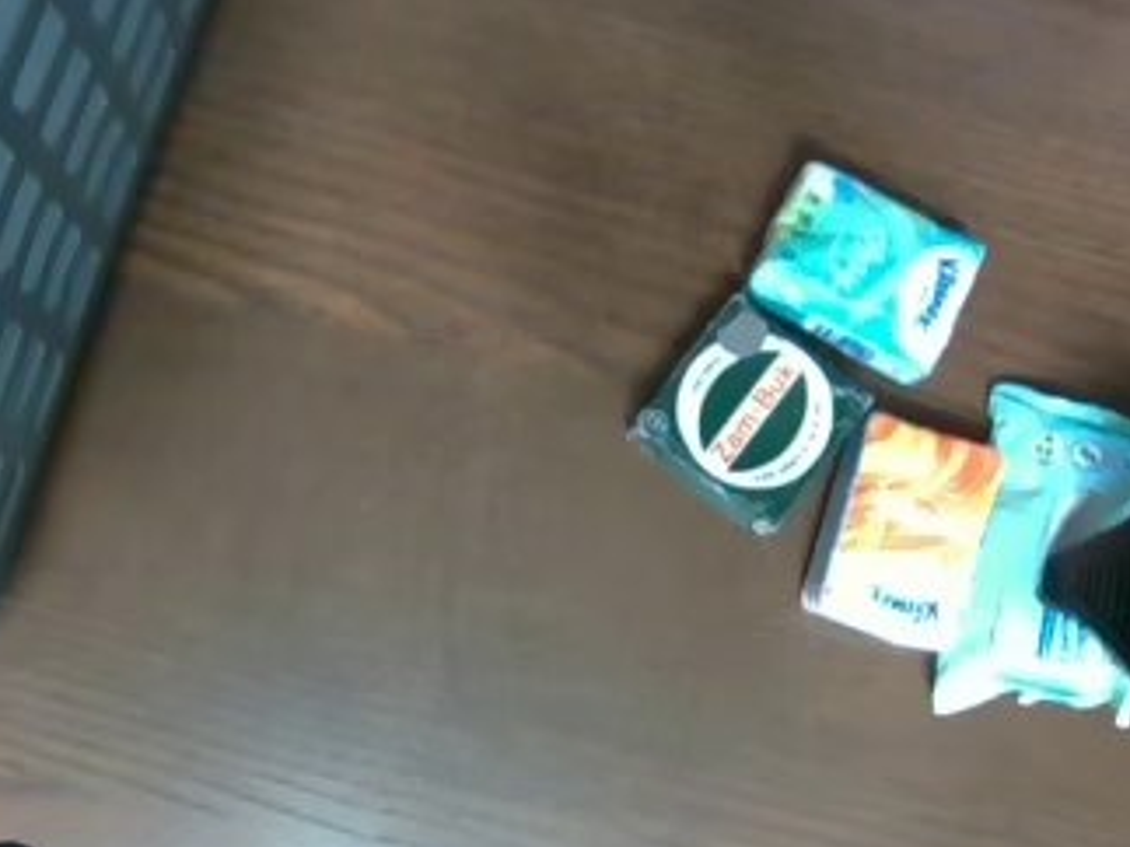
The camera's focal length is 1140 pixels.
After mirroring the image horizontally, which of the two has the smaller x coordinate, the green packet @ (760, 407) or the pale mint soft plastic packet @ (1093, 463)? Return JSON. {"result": "the pale mint soft plastic packet"}
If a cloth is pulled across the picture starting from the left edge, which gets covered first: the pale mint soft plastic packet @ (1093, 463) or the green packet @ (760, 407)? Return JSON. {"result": "the green packet"}
